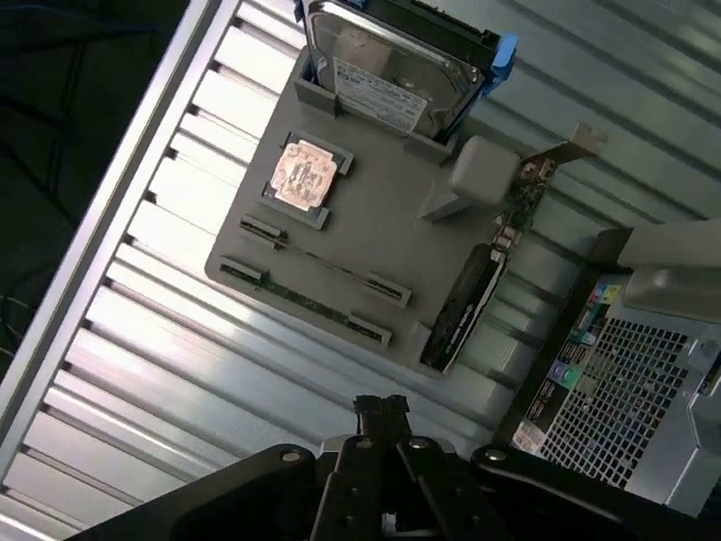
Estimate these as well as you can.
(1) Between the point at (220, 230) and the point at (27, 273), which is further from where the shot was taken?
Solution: the point at (27, 273)
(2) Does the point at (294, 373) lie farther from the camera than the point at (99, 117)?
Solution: no
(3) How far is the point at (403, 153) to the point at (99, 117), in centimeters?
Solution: 110.6 cm
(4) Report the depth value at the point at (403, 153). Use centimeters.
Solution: 35.5 cm
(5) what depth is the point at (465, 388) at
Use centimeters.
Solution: 37.3 cm
